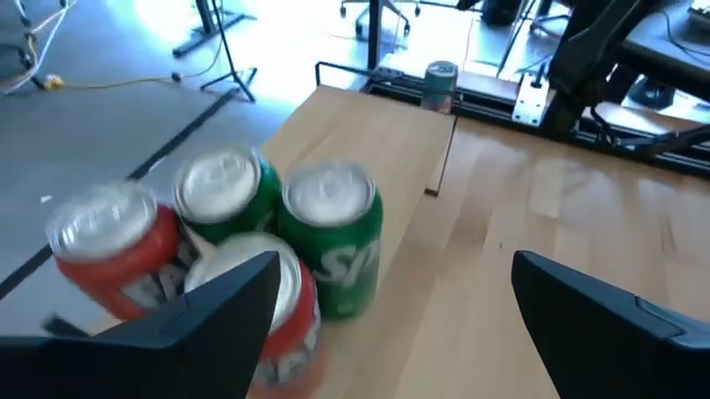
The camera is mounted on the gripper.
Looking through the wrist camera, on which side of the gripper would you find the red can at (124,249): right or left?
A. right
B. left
B. left

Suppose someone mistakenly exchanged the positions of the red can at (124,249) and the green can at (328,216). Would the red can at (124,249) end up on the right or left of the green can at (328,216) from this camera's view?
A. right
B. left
A. right

